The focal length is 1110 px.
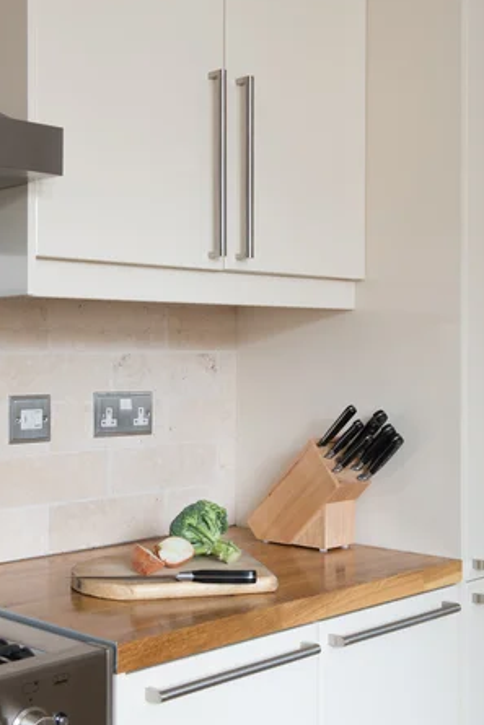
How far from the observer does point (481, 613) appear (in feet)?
7.19

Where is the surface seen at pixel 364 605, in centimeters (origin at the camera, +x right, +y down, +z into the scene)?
(21, 42, 190)

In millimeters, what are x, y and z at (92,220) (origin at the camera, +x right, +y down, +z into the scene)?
(-238, -225, 1771)

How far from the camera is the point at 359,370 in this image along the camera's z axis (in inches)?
90.2

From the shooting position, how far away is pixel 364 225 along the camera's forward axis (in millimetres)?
2290

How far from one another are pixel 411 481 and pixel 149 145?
33.3 inches

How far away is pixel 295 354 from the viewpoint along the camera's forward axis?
2.42 metres

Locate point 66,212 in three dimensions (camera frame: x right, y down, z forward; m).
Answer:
(-0.27, -0.23, 1.73)

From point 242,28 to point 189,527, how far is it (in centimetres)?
90

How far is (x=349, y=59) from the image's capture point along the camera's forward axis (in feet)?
7.38

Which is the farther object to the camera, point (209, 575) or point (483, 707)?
point (483, 707)

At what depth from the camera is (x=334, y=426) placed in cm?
222

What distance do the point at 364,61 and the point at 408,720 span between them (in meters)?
1.30

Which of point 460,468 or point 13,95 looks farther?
point 460,468

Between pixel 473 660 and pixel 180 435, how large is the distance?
771mm

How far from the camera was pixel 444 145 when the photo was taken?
216 cm

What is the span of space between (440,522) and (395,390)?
0.28 meters

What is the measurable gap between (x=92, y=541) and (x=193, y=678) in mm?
684

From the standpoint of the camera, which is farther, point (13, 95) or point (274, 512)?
point (274, 512)

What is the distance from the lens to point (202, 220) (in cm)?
195

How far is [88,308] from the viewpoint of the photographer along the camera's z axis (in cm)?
223
